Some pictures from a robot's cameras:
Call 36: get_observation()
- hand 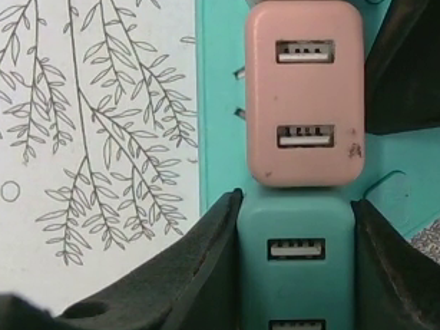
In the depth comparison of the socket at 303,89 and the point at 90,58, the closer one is the socket at 303,89.
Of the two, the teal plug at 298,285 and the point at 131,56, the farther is the point at 131,56.
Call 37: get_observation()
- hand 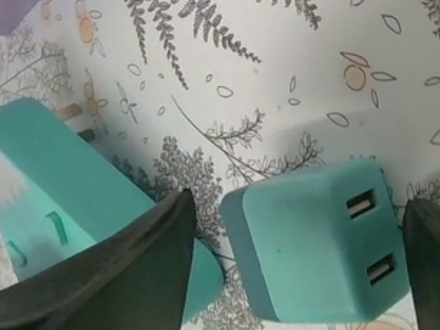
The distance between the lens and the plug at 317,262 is fourteen centimetres.
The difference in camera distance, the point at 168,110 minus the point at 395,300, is nine centimetres.
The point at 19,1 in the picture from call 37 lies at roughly twenty-nine centimetres from the camera.
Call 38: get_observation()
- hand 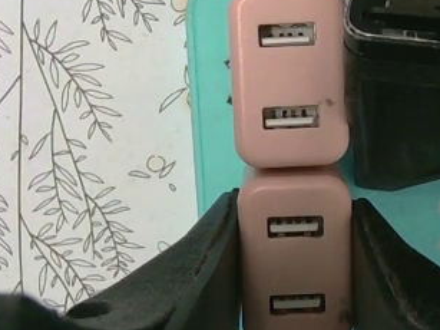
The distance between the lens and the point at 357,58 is nine centimetres.
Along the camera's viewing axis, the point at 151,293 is nine centimetres out.
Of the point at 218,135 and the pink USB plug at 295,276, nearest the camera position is the pink USB plug at 295,276.
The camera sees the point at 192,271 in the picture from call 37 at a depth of twenty-two centimetres.
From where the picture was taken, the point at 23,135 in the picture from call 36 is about nineteen centimetres away.
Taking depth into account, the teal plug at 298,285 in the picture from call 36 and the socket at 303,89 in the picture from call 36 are four centimetres apart.
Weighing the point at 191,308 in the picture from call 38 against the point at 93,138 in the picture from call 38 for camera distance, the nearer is the point at 191,308 in the picture from call 38.
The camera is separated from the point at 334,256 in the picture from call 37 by fourteen centimetres.
